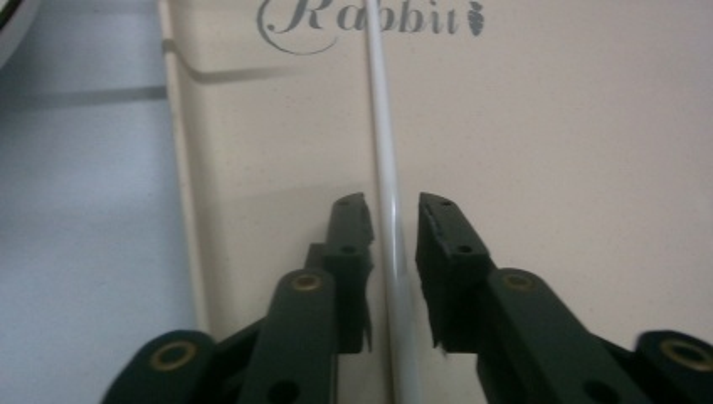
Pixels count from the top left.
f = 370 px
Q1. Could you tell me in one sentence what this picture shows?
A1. A dark two-jawed gripper is positioned around a thin white stick lying on a cream tray printed with the word "Rabbit".

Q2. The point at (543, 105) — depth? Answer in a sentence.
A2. It's about 159 millimetres away.

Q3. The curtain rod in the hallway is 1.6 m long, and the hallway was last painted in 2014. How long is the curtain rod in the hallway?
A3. The curtain rod in the hallway is 1.6 m long.

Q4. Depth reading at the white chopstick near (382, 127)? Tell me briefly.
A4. About 114 millimetres.

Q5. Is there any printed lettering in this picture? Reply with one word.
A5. Yes

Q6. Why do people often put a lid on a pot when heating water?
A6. A lid keeps the heat in, so the water boils sooner.

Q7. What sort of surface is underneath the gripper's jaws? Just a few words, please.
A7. A cream-colored tray

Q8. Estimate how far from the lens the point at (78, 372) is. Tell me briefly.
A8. Depth: 86 millimetres.

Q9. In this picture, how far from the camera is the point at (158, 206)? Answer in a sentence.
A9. Its depth is about 101 millimetres.

